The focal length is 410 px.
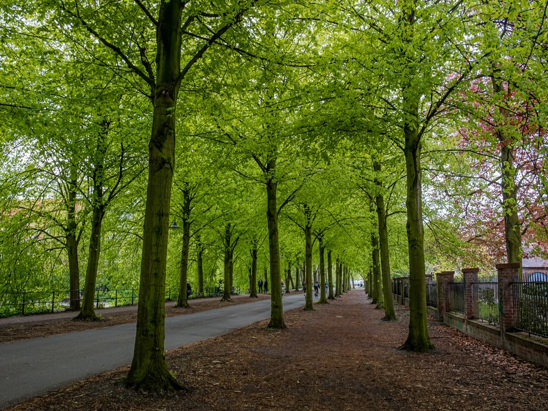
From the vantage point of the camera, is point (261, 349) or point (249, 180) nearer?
point (261, 349)

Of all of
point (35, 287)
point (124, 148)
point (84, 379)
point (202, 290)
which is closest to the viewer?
point (84, 379)

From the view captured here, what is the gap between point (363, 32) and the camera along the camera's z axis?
29.1 ft

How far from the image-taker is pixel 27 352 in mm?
8841

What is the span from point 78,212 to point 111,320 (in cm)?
433

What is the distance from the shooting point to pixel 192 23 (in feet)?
25.6

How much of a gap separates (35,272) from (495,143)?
1846 centimetres

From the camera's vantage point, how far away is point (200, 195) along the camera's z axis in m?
21.2

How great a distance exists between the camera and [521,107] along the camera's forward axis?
8.67m

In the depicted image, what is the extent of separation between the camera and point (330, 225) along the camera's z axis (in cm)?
2319

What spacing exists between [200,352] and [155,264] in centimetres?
392

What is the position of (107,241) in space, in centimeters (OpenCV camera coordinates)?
(-900, 197, 2210)

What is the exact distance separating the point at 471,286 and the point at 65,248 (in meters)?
18.7

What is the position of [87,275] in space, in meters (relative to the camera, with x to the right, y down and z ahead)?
(-7.08, 2.64, 15.49)

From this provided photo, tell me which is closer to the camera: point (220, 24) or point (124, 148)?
point (220, 24)

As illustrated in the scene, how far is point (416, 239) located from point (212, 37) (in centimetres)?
632

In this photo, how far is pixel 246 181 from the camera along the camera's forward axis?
16395mm

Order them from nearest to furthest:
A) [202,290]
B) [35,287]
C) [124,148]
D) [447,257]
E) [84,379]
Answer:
[84,379]
[124,148]
[35,287]
[447,257]
[202,290]

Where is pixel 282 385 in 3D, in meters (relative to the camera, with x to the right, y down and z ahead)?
(0.12, 2.78, 6.30)

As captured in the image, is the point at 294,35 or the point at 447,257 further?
the point at 447,257

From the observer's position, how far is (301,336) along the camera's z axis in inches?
480

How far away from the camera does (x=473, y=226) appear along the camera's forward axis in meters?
17.5

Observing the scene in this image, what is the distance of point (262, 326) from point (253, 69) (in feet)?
29.8
